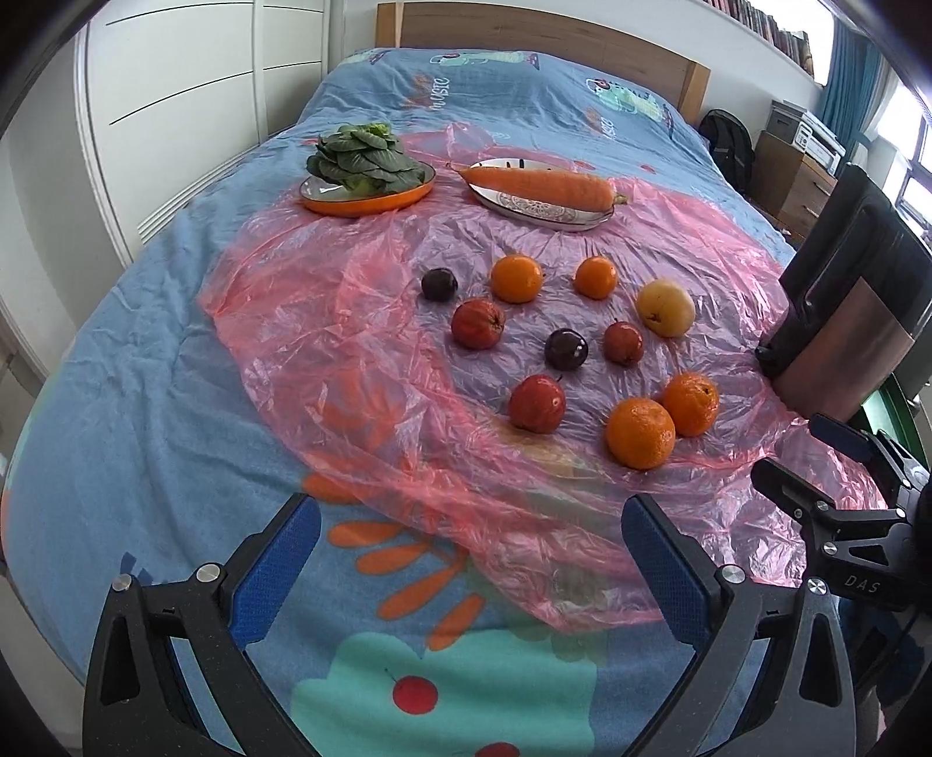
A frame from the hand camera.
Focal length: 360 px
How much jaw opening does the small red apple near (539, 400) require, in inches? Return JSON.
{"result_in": 1.3}
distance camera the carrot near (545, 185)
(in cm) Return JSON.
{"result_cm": 36.2}
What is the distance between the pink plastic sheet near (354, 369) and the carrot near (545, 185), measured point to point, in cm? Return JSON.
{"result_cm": 32.1}
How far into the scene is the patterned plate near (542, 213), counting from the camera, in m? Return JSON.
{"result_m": 0.365}
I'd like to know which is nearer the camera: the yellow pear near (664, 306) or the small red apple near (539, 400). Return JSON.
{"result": "small red apple"}
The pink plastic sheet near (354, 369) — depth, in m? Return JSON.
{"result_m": 0.202}
